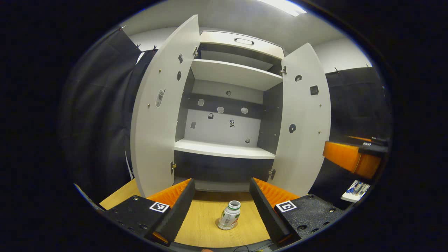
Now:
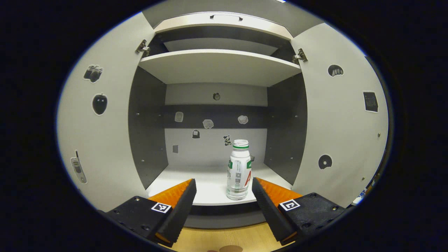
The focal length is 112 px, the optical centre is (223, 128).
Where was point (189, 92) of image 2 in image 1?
[210, 87]
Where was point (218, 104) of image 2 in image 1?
[229, 98]
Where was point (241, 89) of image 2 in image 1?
[246, 90]
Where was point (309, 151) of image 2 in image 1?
[284, 125]
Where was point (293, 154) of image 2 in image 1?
[276, 132]
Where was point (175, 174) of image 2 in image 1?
[191, 141]
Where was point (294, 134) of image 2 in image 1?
[277, 118]
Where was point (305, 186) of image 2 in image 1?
[283, 148]
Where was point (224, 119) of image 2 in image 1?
[232, 108]
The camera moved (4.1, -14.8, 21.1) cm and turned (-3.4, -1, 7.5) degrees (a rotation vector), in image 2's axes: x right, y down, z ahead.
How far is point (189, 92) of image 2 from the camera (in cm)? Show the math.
Match in image 1: (210, 87)
Lens distortion: too large to triangulate
Depth by eye ≈ 47.3 cm
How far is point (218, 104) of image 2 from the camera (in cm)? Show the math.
Match in image 1: (229, 98)
Lens distortion: too large to triangulate
Depth by eye ≈ 49.2 cm
